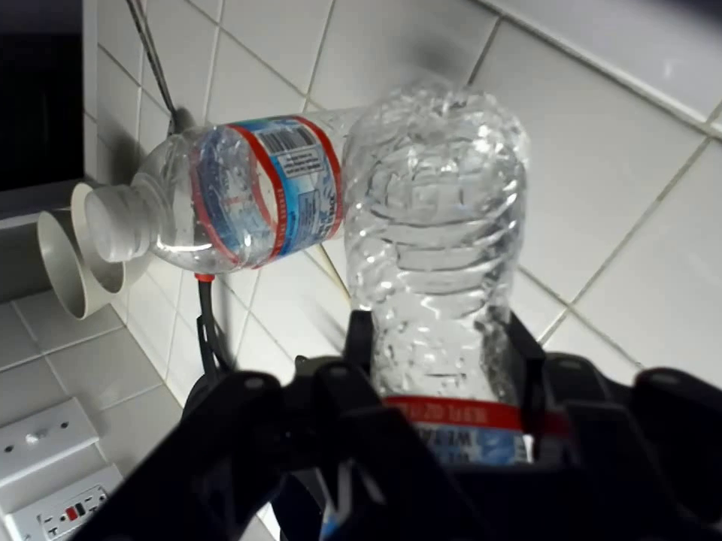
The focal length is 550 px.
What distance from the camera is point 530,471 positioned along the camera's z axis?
3.88 inches

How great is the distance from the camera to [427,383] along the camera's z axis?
14.7 centimetres

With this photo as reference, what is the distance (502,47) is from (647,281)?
0.442 ft

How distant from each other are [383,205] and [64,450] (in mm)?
683

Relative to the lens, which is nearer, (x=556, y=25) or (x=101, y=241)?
(x=101, y=241)

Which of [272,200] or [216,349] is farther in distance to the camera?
[216,349]

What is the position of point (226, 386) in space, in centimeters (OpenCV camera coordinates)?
(-3.0, 2.5, 11.9)

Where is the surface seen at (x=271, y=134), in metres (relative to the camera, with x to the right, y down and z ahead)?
(-0.039, -0.059, 0.237)

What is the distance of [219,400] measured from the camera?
11.2cm

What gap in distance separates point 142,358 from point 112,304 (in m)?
0.12

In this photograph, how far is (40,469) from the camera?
0.65 metres

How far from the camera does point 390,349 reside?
0.15 m

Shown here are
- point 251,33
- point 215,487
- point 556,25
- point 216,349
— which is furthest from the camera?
point 216,349

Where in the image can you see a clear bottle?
[437, 248]

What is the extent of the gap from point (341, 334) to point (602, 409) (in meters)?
0.34

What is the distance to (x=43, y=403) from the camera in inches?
28.11

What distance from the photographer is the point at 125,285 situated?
0.64 meters

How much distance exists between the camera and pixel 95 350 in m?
0.80
